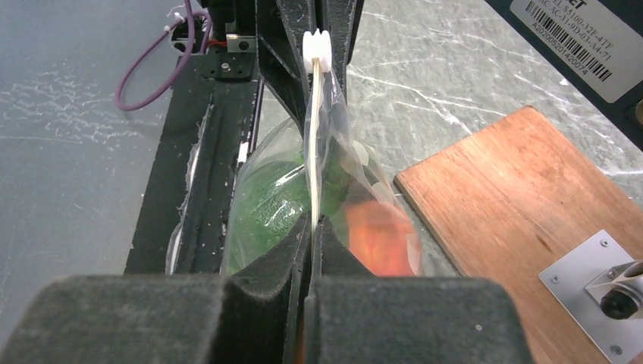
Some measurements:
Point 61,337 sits 0.030 m from the camera.
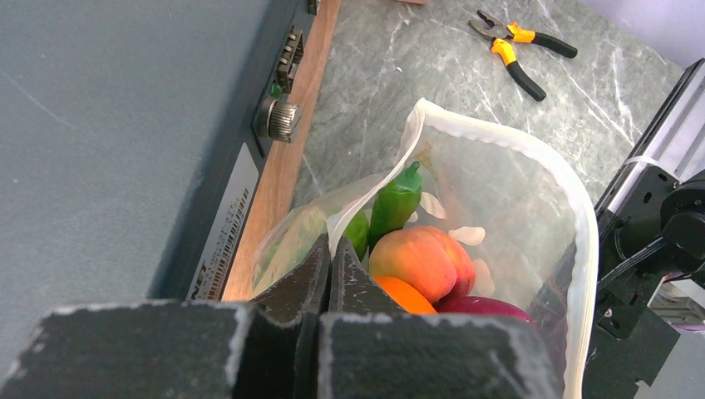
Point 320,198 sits 0.382 m from the camera.
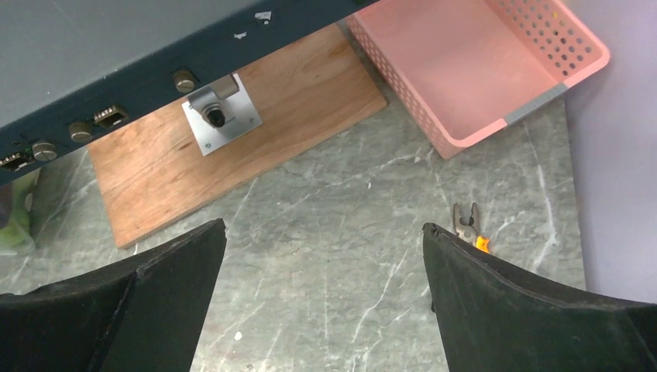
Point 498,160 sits 0.444 m from the camera.
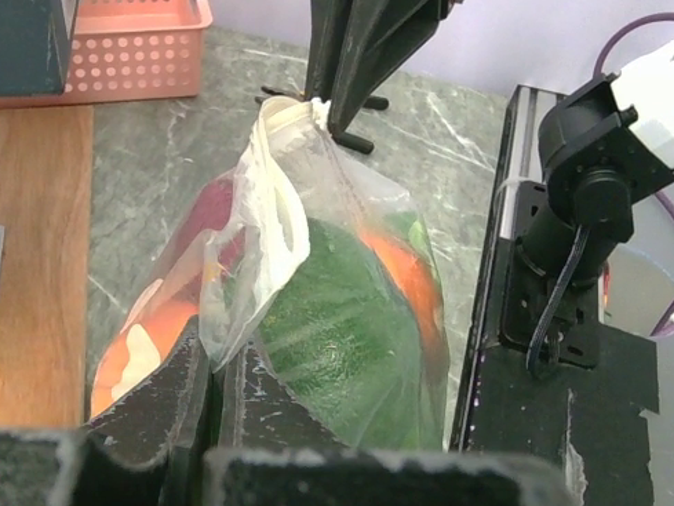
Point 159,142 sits 0.564 m from the camera.
